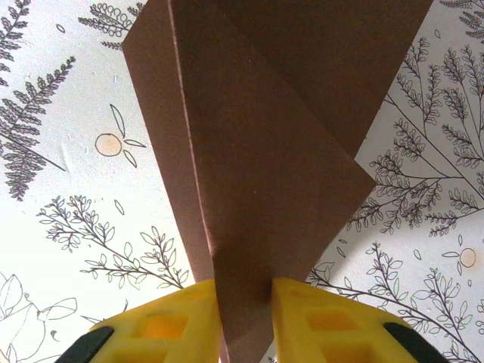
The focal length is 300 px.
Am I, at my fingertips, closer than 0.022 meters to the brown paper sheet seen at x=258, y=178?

no

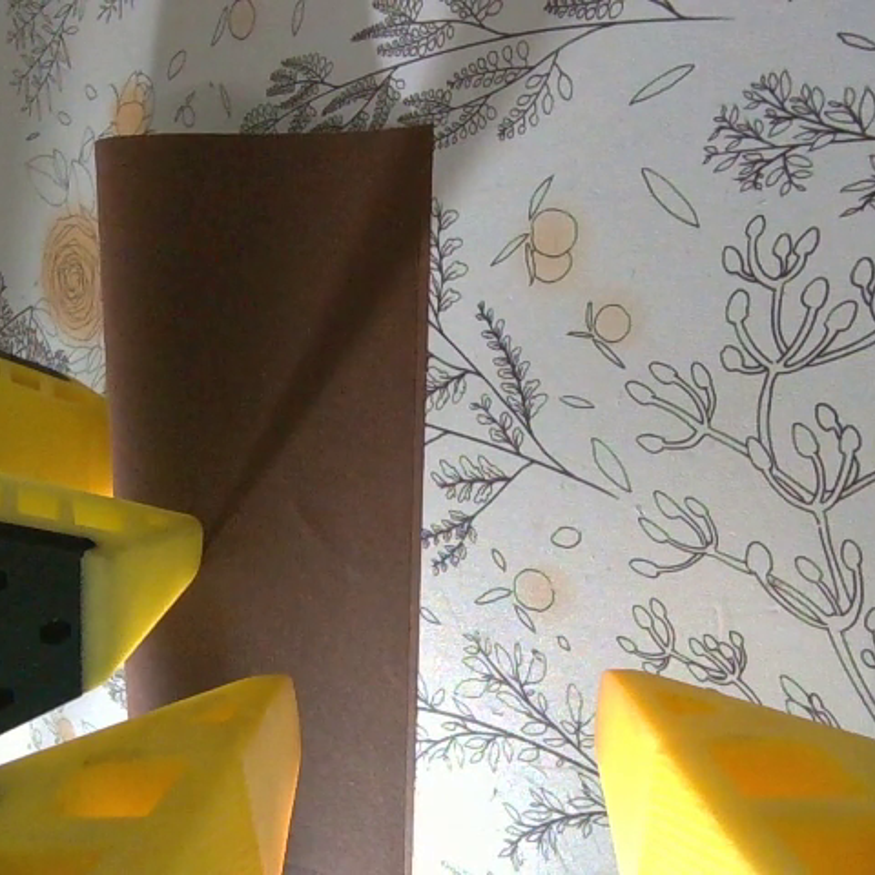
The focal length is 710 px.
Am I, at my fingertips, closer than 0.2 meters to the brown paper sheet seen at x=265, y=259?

yes

